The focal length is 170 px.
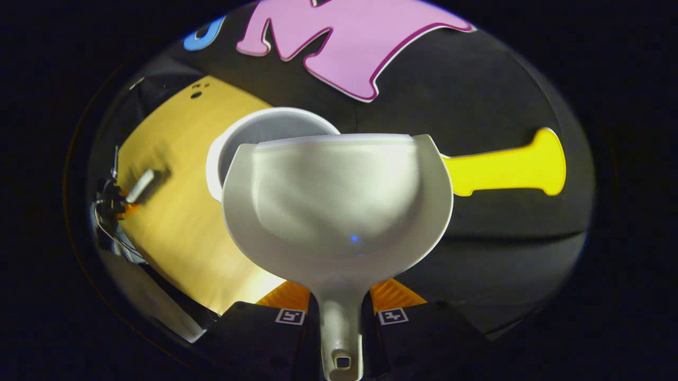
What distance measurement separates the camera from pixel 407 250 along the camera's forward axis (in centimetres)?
12.6

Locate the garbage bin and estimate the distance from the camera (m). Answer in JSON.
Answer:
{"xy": [253, 127], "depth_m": 0.243}

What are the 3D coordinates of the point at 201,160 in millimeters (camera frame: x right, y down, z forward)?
(-435, -123, 386)

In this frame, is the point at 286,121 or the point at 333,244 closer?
the point at 333,244

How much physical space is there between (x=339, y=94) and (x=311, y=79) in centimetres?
6.5

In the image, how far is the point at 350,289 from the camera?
0.330ft

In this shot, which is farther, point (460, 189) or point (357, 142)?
point (460, 189)

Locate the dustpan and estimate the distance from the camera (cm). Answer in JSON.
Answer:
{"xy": [339, 206], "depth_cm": 16.3}

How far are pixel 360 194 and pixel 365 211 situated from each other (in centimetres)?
1.9

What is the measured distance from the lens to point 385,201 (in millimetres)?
161

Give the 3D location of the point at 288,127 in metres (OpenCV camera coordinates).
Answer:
(-0.099, -0.147, 0.290)

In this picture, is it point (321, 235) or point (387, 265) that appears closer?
point (387, 265)

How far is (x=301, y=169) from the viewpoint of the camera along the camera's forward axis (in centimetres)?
16.7

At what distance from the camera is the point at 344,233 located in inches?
6.19

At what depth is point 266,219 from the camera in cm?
15.7

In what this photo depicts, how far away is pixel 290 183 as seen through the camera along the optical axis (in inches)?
6.53

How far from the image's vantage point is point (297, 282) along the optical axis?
0.347 feet

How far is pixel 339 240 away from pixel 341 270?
3.6cm

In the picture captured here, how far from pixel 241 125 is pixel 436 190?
28.7cm
